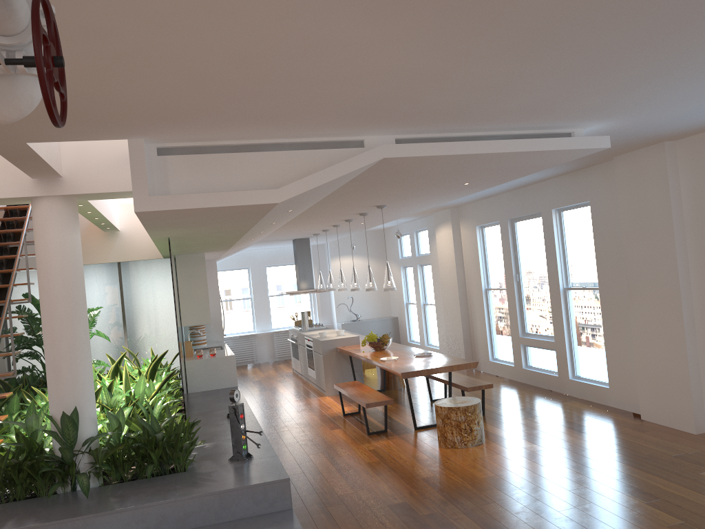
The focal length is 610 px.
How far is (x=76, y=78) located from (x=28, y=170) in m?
1.98

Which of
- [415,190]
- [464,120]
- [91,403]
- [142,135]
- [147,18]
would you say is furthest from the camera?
[415,190]

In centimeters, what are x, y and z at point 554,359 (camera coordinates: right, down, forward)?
(265, 125, 801)

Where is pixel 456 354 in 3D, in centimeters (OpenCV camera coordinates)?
(178, 154, 1047)

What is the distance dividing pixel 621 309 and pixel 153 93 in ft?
18.0

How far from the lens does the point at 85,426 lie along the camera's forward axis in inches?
182

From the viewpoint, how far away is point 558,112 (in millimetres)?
4074

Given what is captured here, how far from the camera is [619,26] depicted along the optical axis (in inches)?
102

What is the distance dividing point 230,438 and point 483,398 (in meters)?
3.00

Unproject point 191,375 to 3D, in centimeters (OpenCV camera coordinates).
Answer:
(-220, 152, 836)

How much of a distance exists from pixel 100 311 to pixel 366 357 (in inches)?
140

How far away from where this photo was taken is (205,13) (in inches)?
82.5

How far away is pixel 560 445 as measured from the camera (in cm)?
567

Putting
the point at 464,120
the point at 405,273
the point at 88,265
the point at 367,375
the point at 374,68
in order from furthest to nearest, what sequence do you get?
the point at 405,273 > the point at 367,375 > the point at 88,265 > the point at 464,120 > the point at 374,68

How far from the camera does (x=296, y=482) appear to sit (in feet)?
17.6

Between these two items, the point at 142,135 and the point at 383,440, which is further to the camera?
the point at 383,440

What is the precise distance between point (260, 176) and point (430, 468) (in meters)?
3.02

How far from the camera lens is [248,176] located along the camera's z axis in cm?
399

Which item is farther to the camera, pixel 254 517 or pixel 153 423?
pixel 153 423

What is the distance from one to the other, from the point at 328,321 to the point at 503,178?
28.7 feet

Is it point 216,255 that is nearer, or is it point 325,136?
point 325,136

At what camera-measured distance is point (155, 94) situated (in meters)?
2.89

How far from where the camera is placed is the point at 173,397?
22.3 feet
